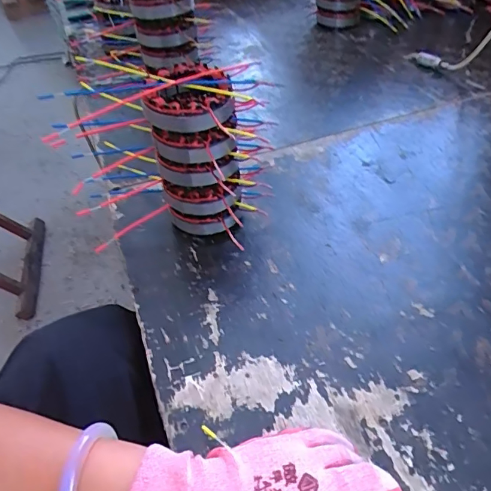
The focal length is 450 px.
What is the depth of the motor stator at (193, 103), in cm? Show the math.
Edge pixels: (141, 99), (234, 99)
True size: about 8.9 cm
Size in the image = 234 - 141 = 93 px
Distance from the camera = focal length * true size / size in the image = 450 * 8.9 / 93 = 43.1 cm
